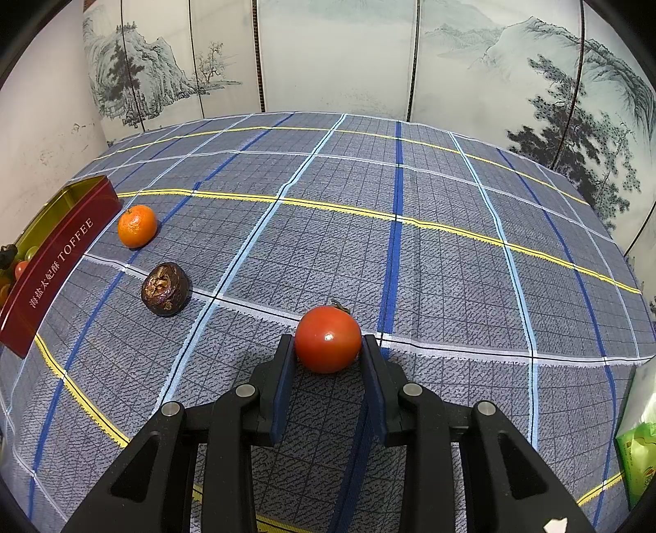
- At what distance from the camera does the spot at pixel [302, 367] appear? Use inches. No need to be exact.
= 5
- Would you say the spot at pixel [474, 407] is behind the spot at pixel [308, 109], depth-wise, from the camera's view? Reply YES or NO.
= NO
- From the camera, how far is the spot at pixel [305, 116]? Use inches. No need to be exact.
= 16
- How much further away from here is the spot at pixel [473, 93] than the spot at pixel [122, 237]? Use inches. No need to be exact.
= 13
